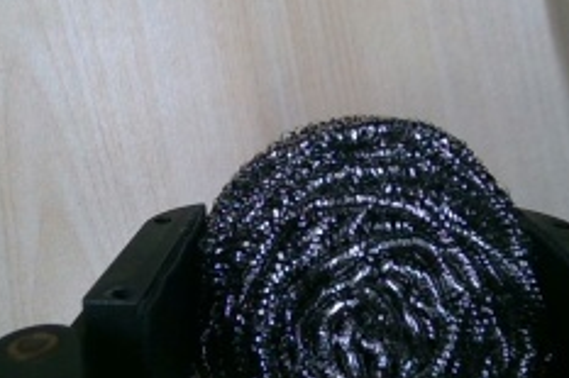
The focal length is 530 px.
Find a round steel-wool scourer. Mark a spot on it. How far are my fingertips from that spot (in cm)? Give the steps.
Where the fingertips would meet: at (343, 233), depth: about 11.2 cm
Round steel-wool scourer: at (372, 357), depth: about 6.7 cm
Ahead = object depth - fingertip depth = 6.7 - 11.2 = -4.5 cm
Right of the fingertips: about 0.0 cm
Down from the fingertips: about 1.3 cm
Total distance = sqrt(ahead^2 + right^2 + down^2) = sqrt((-4.5)^2 + 0.0^2 + 1.3^2) = 4.7 cm
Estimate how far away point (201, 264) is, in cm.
7.9
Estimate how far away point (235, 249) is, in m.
0.072
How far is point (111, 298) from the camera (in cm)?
6.6
